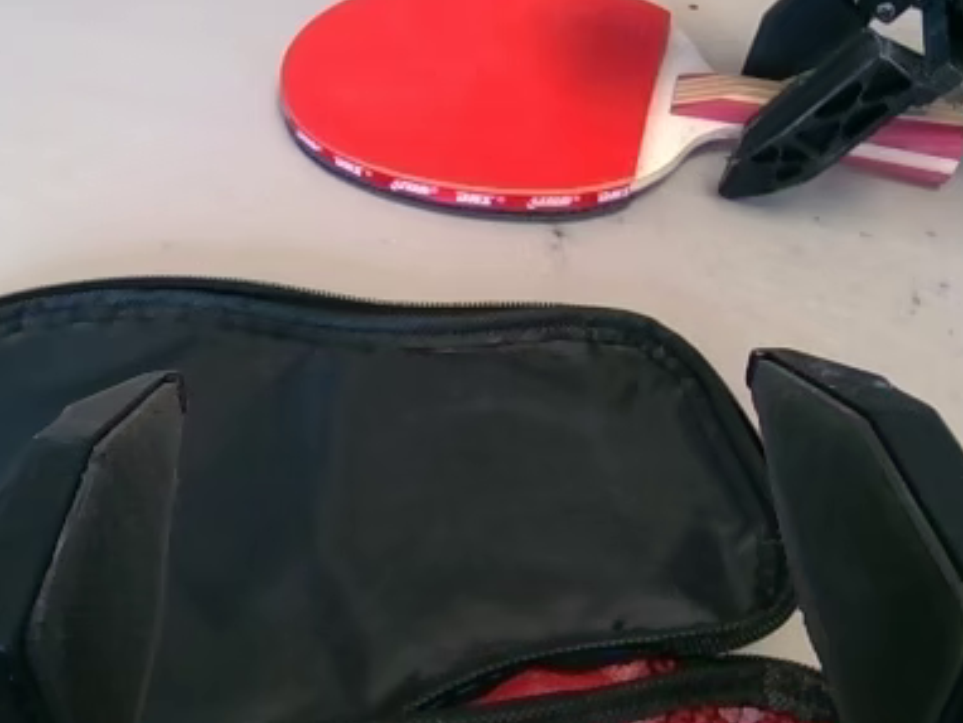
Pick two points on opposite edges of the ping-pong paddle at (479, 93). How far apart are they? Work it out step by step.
True size: about 19.1 cm
Opposite edges: (280, 86), (759, 103)
Size in the image = sqrt((759 - 280)^2 + (103 - 86)^2) = 479 px
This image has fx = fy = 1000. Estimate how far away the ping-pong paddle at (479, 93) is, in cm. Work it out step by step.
Depth = focal length * true size / size in the image = 1000 * 19.1 / 479 = 39.9 cm
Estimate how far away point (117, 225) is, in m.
0.372
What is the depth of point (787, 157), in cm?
36.7
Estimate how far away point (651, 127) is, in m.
0.391
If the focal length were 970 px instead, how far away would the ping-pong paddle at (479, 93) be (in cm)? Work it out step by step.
Depth = focal length * true size / size in the image = 970 * 19.1 / 479 = 38.7 cm
